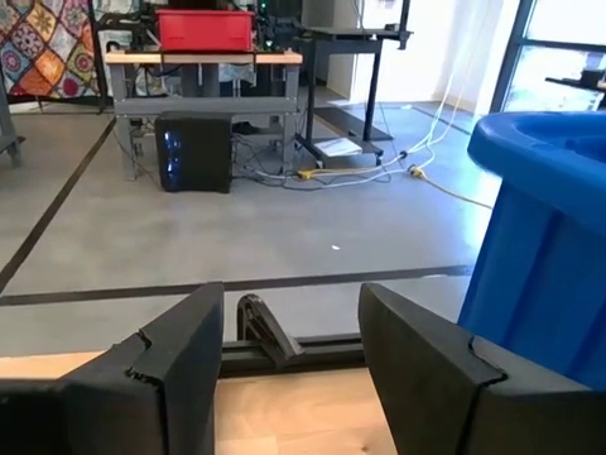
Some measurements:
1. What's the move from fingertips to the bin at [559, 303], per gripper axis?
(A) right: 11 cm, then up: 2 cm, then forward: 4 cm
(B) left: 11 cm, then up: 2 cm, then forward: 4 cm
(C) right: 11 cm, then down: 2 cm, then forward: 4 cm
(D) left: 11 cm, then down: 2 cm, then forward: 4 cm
(C) right: 11 cm, then down: 2 cm, then forward: 4 cm
